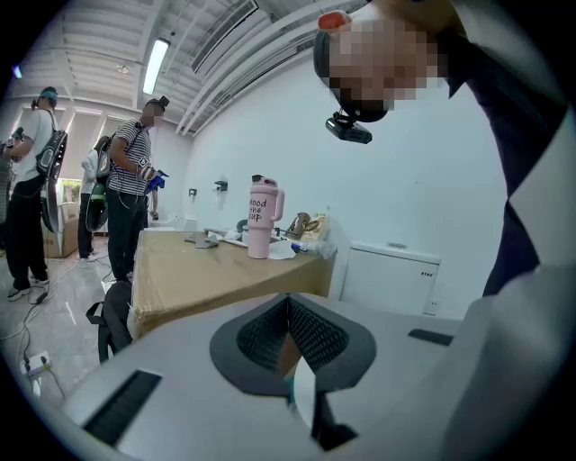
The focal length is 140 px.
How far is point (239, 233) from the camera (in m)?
0.65
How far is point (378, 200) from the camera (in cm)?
62.6
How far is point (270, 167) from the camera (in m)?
1.08
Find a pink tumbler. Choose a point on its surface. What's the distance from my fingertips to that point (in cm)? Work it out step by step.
Where the fingertips would meet: pixel (297, 291), depth ≈ 11.0 cm
Pink tumbler: pixel (261, 216), depth ≈ 41.2 cm
Forward = object depth − fingertip depth = 41.2 − 11.0 = 30.2 cm
Right of the fingertips ≈ -8.9 cm
Down from the fingertips ≈ -9.1 cm
Distance = √(forward² + right² + down²) = √(30.2² + (-8.9)² + (-9.1)²) = 32.8 cm
